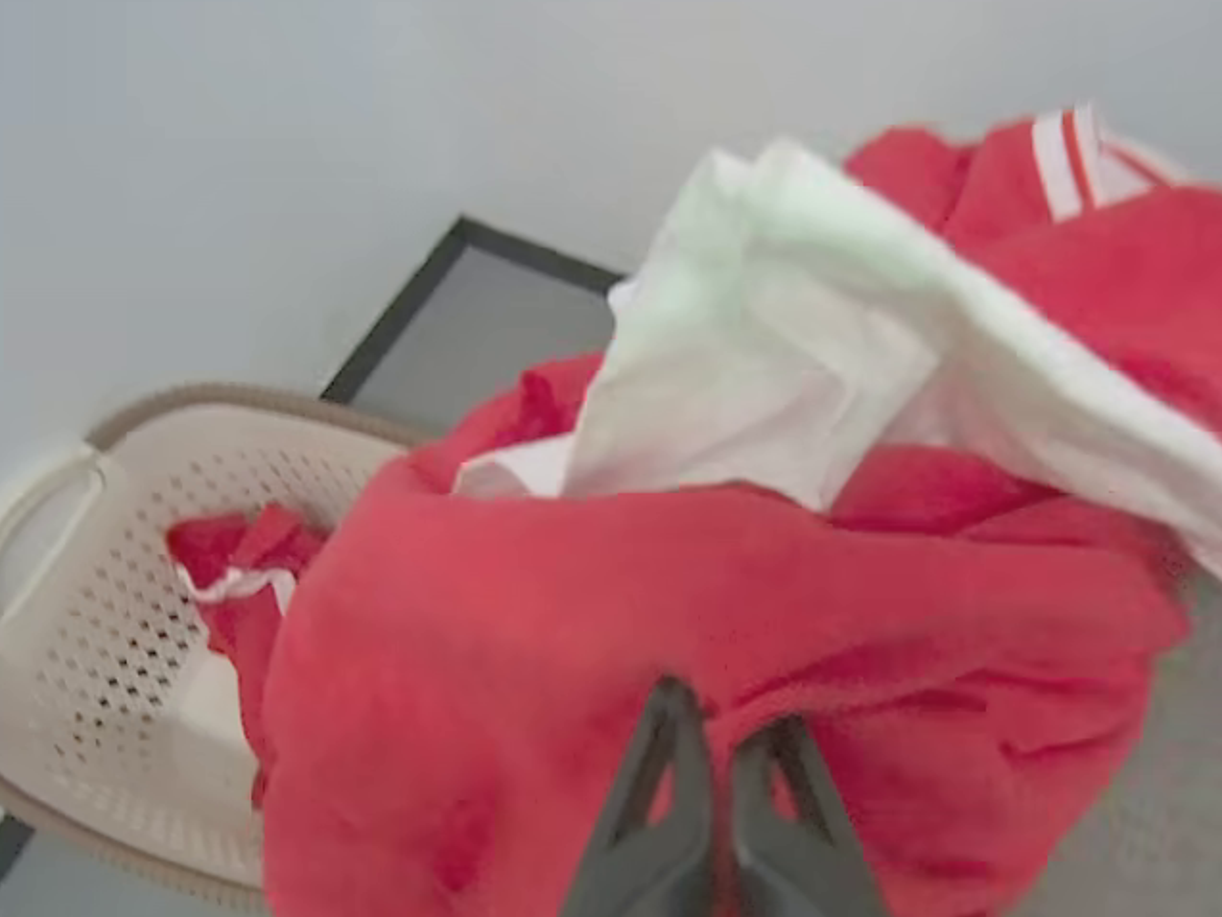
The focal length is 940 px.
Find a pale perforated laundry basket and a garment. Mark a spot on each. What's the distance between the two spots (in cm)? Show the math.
Pale perforated laundry basket: pixel (79, 691), depth ≈ 52.1 cm
Garment: pixel (242, 553), depth ≈ 54.3 cm
Offset in the image plane ≈ 11.3 cm
Depth offset = 54.3 - 52.1 = 2.2 cm
Distance = √(offset in the image plane² + depth offset²) = √(11.3² + 2.2²) = 11.5 cm
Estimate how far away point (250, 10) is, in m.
0.464
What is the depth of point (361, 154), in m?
0.579
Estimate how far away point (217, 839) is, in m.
0.479
